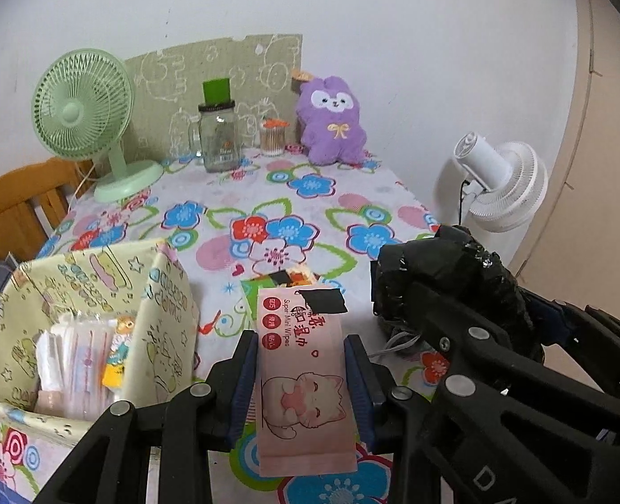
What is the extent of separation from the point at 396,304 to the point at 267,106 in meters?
0.609

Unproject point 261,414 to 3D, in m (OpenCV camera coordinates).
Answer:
(-0.019, 0.065, 0.096)

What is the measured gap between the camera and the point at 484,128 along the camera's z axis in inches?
27.22

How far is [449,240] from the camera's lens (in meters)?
0.101

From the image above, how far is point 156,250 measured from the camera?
18.9cm

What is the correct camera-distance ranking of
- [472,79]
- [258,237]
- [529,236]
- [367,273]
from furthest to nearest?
[529,236]
[472,79]
[258,237]
[367,273]

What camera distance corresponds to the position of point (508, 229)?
1.940 feet

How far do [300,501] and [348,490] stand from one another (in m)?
0.035

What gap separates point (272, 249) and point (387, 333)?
0.170 metres

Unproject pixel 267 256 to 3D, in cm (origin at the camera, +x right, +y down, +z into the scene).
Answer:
(-5.0, 0.5, 32.6)

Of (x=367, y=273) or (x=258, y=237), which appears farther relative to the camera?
(x=258, y=237)

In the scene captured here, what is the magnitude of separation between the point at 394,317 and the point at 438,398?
0.070 meters

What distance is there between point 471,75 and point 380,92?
0.318m

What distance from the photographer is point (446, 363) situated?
0.721 ft

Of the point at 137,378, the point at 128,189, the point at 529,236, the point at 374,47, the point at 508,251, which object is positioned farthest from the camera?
the point at 508,251

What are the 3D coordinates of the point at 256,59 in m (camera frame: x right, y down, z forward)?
(-0.114, -0.436, 0.500)

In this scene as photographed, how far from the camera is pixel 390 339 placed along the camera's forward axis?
23.6 cm

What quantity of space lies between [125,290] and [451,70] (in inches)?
33.82

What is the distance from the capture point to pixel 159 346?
0.480 ft

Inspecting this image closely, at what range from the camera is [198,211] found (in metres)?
0.404

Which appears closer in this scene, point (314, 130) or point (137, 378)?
point (137, 378)

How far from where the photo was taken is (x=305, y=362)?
11.1 centimetres

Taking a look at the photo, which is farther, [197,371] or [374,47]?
[374,47]
